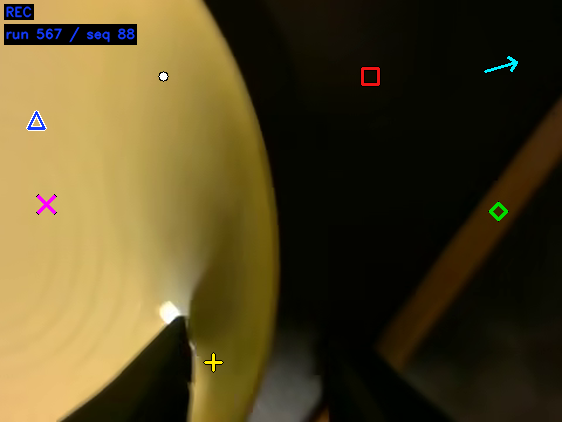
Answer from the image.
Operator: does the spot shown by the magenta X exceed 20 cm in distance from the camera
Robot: nope
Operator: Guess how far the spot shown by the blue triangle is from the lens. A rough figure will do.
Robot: roughly 10 cm
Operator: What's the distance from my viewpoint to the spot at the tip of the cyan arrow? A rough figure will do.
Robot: roughly 9 cm
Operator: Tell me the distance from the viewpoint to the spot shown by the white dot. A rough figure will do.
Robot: roughly 10 cm
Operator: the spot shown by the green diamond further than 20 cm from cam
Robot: nope
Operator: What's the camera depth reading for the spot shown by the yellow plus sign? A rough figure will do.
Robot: roughly 10 cm
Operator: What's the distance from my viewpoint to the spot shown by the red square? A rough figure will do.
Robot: roughly 9 cm
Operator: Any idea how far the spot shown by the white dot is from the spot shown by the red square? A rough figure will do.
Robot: roughly 5 cm
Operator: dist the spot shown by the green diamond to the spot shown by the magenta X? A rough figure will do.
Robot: roughly 12 cm
